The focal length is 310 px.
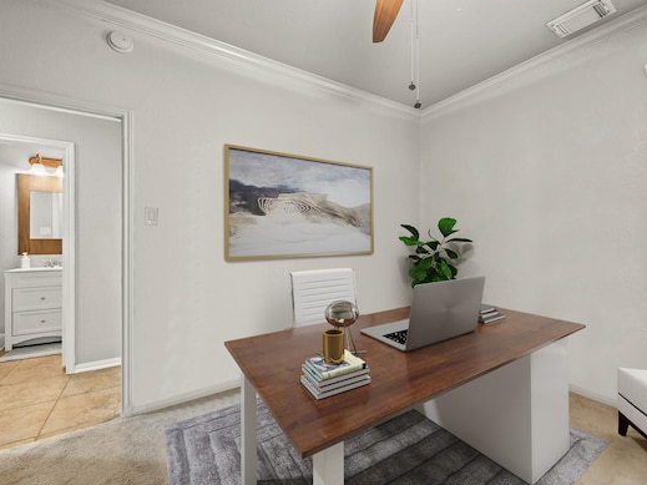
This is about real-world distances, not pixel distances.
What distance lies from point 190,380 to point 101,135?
2443 mm

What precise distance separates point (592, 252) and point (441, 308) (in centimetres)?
177

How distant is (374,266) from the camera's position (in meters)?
3.30

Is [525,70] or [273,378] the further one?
[525,70]

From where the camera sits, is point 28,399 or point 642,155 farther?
point 28,399

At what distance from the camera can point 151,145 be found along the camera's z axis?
219cm

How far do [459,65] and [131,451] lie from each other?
3571 mm

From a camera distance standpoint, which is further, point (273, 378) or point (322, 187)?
point (322, 187)

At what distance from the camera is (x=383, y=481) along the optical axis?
60.2 inches

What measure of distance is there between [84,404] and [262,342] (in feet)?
6.15

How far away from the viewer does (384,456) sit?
1.70 meters

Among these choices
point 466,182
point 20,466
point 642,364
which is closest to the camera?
point 20,466

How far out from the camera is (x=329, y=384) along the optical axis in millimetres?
939

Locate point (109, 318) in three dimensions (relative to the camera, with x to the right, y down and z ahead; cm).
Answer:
(-207, 73, 312)

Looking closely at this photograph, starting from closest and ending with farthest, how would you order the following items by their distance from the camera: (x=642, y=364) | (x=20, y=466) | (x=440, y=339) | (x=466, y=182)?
(x=440, y=339)
(x=20, y=466)
(x=642, y=364)
(x=466, y=182)

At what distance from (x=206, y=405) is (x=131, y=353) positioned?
0.63 meters

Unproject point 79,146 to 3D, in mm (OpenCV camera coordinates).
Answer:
(-2261, -896, 2957)

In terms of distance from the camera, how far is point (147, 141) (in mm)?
2181

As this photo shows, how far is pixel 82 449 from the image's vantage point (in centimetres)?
184

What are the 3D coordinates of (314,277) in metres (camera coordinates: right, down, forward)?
(-0.05, 0.22, 2.01)

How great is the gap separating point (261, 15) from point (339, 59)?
730mm

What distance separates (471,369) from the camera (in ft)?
3.55

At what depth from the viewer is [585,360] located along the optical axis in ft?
7.50
